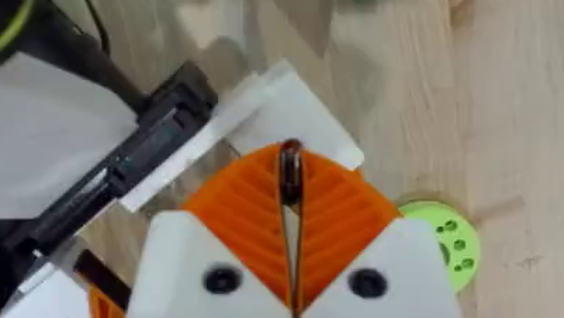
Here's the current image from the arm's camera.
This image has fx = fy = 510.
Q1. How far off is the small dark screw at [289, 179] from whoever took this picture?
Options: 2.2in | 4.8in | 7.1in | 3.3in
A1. 7.1in

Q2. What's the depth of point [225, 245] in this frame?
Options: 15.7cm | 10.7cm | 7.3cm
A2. 15.7cm

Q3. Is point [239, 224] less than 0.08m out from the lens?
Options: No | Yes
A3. No

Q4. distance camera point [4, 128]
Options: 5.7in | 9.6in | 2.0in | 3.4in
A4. 5.7in

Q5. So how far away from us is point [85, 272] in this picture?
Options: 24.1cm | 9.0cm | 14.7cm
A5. 24.1cm

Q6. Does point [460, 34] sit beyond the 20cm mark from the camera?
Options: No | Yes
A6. Yes

